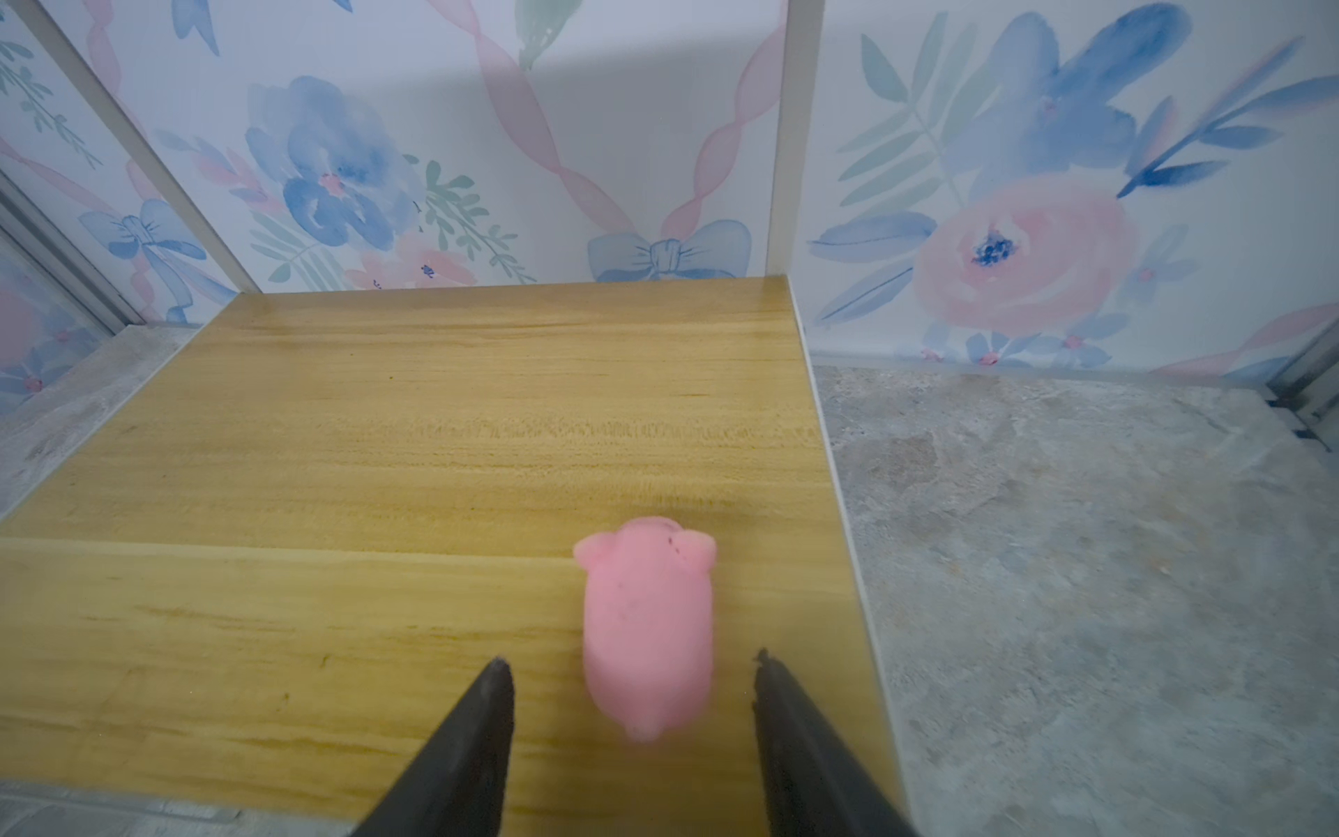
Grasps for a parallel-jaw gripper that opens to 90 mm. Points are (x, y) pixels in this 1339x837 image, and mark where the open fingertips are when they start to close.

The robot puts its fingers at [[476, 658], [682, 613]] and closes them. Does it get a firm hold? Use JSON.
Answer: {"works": false, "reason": "finger_hits_object"}

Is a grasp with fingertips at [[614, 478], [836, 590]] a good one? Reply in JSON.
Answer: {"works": false, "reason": "slips"}

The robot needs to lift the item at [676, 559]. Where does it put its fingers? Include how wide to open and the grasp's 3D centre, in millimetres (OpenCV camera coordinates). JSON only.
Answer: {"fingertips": [[547, 662], [771, 624]], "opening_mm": 55, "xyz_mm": [6, 52, 114]}

